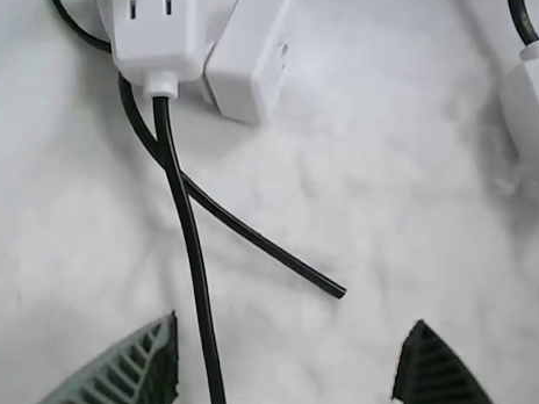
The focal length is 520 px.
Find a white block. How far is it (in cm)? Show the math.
Location: (248, 42)
Edge pixels: (219, 37), (287, 51)
Size in the image = √((287 - 219)² + (51 - 37)²) = 69 px
Real size ≈ 2.4 cm
Depth = focal length × real size / size in the image = 520 × 2.4 / 69 = 18.1 cm
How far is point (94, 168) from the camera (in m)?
0.186
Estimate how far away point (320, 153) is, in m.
0.187
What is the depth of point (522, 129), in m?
0.168
